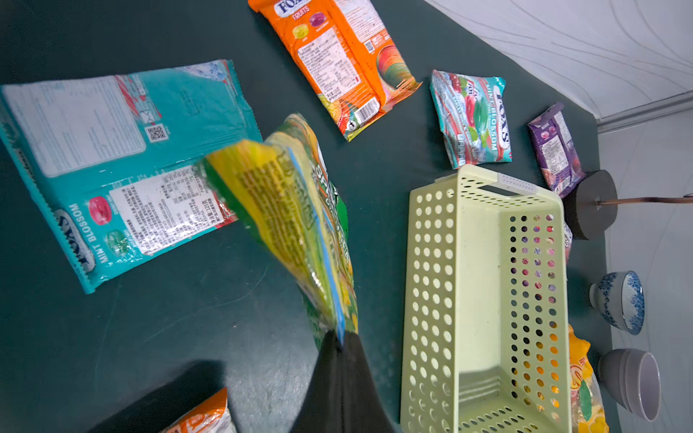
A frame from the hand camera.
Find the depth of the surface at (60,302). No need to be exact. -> About 7 inches
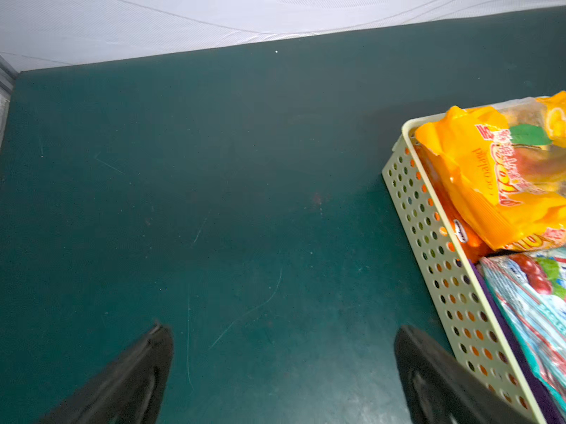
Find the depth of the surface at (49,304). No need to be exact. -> About 10 inches
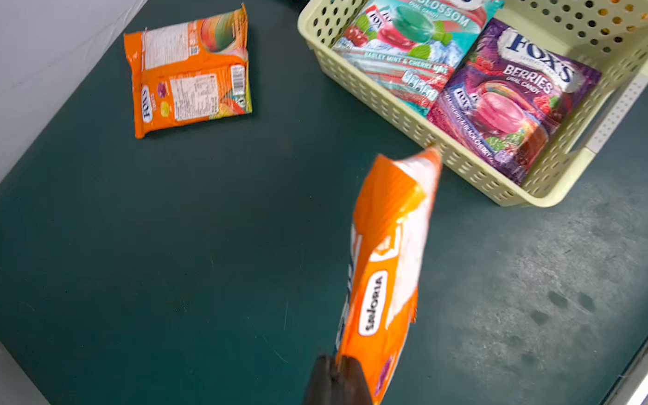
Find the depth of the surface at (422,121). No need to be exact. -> About 11 inches
